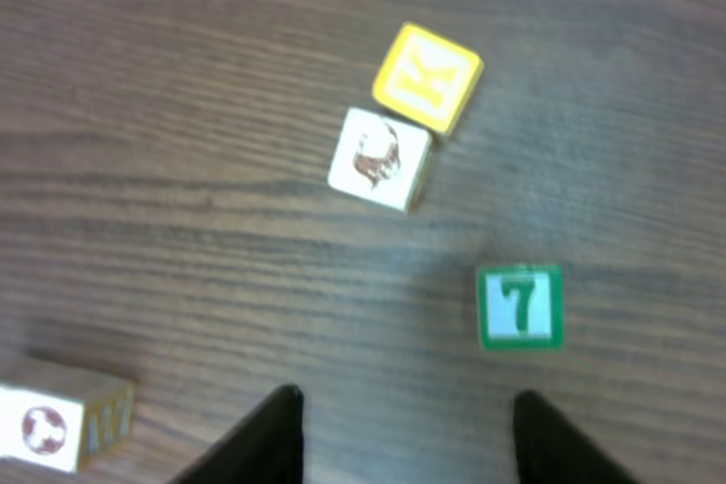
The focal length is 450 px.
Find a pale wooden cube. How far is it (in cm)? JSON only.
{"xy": [378, 168], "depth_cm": 16.0}
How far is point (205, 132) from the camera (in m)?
0.197
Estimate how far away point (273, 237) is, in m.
0.197
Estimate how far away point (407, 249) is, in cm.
19.0
